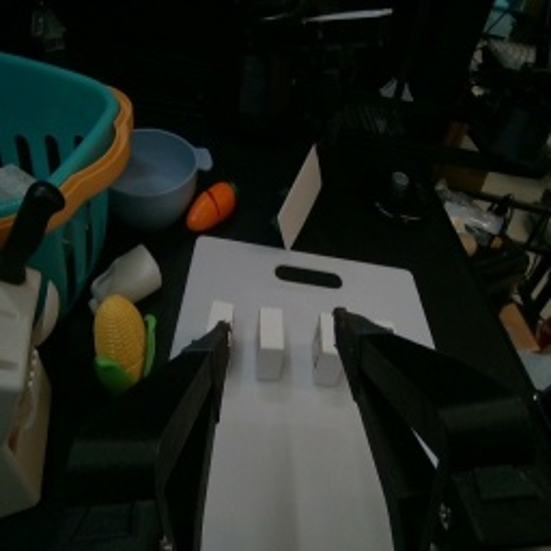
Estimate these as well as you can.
Find the depth of the board at <270, 463>.
The depth is 10.1 in.
i need the depth for the point at <334, 481>
Roughly 10.0 in from the viewpoint.
What is the direct line distance between the point at <85, 487> and the point at <334, 481>?
Estimated: 8.6 in.
Distance of the point at <218, 509> from the lens?
Approximately 9.1 in.
Let me check the distance from the board at <270, 463> to the point at <455, 440>.
It comes to 8.1 in.
Find the distance between the point at <151, 203> and the camera.
It's 14.0 in away.
